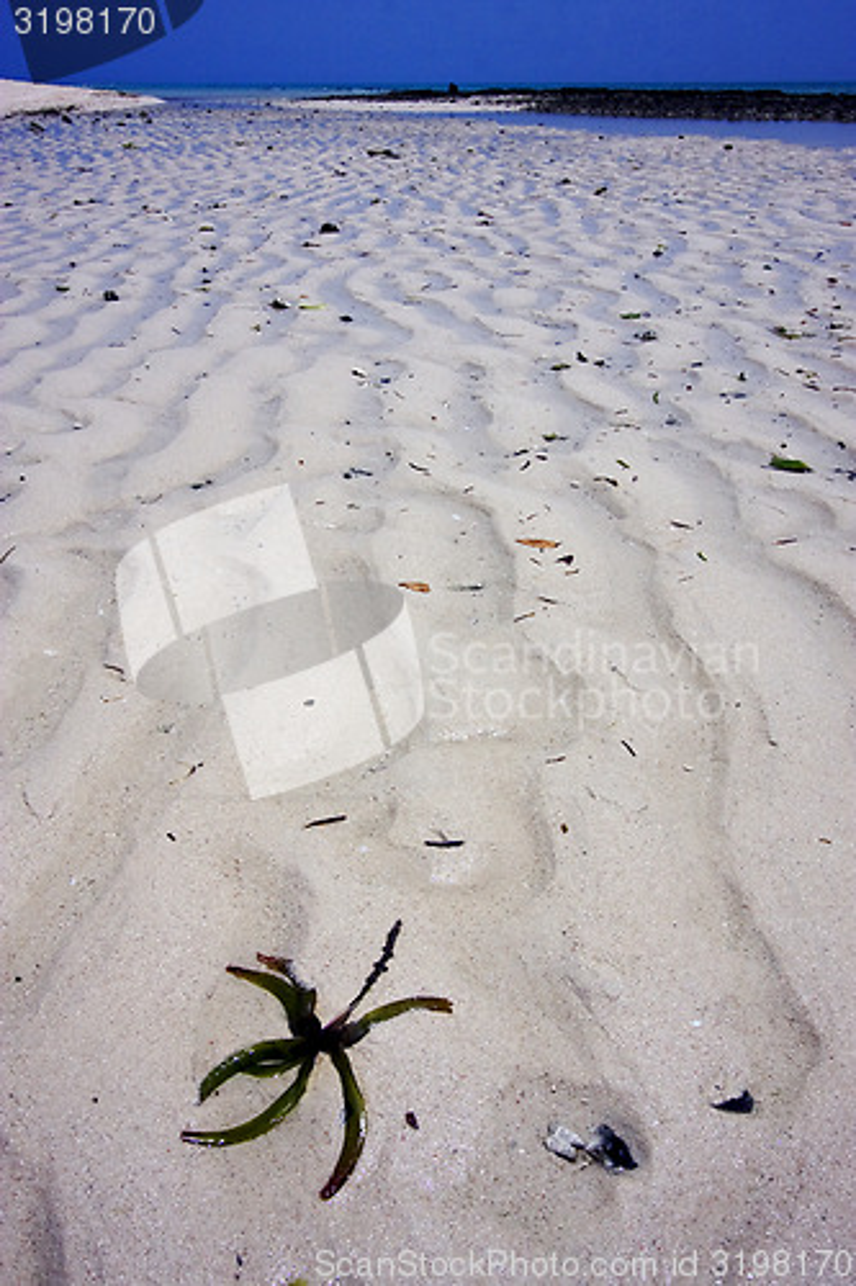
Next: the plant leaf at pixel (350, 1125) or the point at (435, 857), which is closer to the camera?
the plant leaf at pixel (350, 1125)
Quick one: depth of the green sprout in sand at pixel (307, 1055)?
Somewhere near 67.8 centimeters.
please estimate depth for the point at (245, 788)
I'd say 84.5 centimeters.
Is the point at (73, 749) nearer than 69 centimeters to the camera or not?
Nope
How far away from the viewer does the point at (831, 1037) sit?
69.1 centimeters or so.
